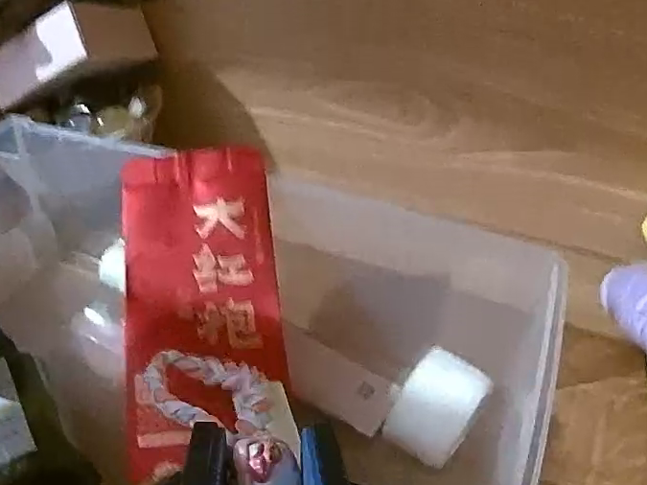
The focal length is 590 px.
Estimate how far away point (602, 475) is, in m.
0.20
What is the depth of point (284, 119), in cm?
33.8
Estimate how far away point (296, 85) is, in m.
0.32
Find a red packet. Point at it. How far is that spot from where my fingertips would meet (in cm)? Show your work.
Where the fingertips would meet: at (261, 458), depth ≈ 12.9 cm
Red packet: at (205, 307), depth ≈ 20.5 cm
Forward = object depth - fingertip depth = 20.5 - 12.9 = 7.6 cm
Right of the fingertips ≈ -1.9 cm
Down from the fingertips ≈ -3.2 cm
Distance = sqrt(forward^2 + right^2 + down^2) = sqrt(7.6^2 + (-1.9)^2 + (-3.2)^2) = 8.5 cm
